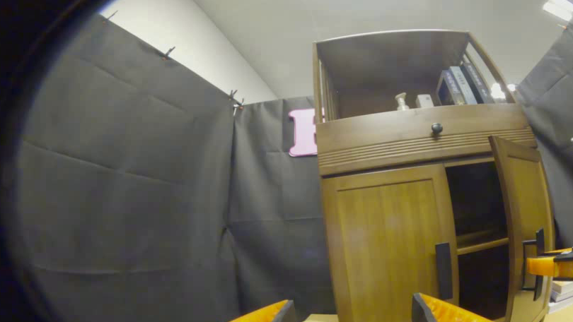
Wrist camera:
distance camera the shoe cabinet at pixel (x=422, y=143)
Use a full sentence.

Looking through the camera, the shoe cabinet at pixel (x=422, y=143) is about 0.452 m away.

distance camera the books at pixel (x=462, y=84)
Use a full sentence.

Looking through the camera, the books at pixel (x=462, y=84) is about 0.597 m away.

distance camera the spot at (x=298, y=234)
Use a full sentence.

Looking through the camera, the spot at (x=298, y=234) is about 1.118 m away.

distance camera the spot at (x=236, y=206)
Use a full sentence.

Looking through the camera, the spot at (x=236, y=206) is about 1.234 m away.

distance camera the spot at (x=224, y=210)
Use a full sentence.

Looking through the camera, the spot at (x=224, y=210) is about 1.216 m away.

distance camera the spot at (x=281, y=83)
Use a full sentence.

Looking through the camera, the spot at (x=281, y=83) is about 2.713 m away.

